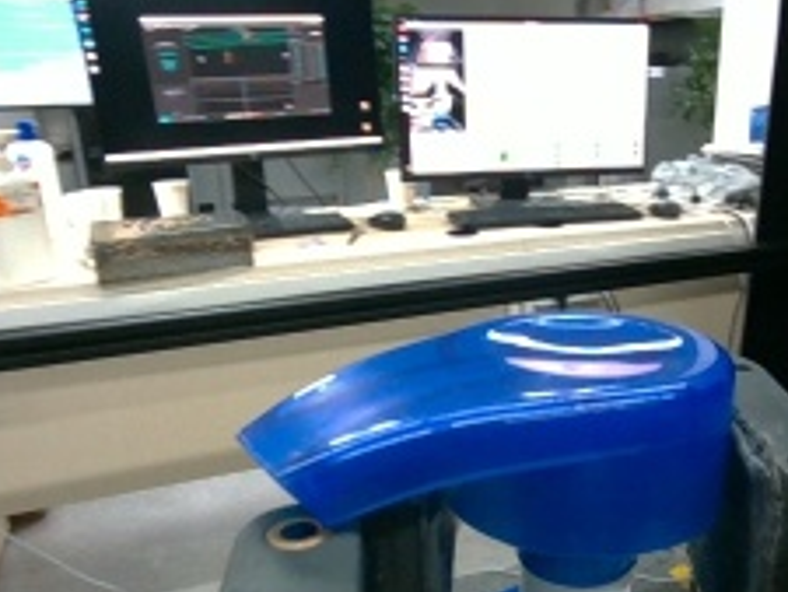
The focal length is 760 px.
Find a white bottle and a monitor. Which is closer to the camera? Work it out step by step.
White bottle: pixel (5, 190), depth ≈ 119.1 cm
Monitor: pixel (523, 89), depth ≈ 175.5 cm
Comparison: 119.1 < 175.5
Closer to the camera: white bottle
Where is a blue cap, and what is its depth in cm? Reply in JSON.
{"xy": [544, 415], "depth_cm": 7.4}
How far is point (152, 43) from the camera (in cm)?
154.2
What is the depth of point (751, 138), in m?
2.25
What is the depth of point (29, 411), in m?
1.30
